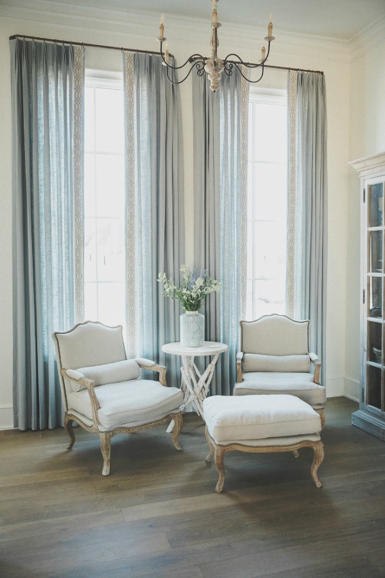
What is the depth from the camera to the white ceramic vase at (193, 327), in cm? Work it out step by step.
Edges: (192, 311), (192, 347)
Physical size across the line of sight ≈ 31.9 cm
Size in pixels = 347 − 311 = 36 px
Focal length ≈ 470 px
Depth = focal length × physical size ÷ size in pixels = 470 × 31.9 ÷ 36 = 416.5 cm
